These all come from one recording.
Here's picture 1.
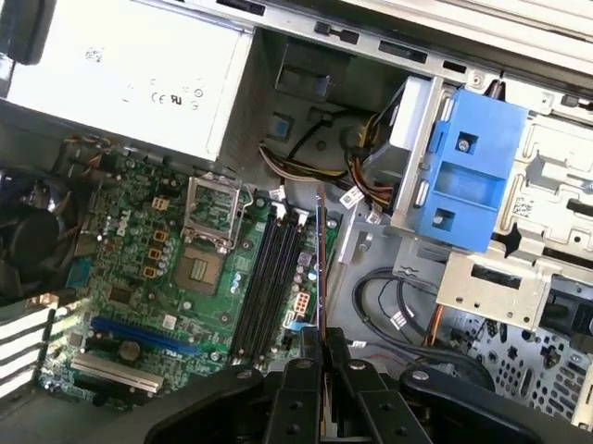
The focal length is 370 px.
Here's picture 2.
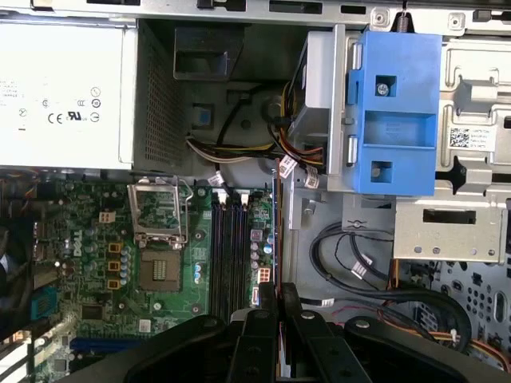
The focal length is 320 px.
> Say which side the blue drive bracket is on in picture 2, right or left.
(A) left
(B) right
B
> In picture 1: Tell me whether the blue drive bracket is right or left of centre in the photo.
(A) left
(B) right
B
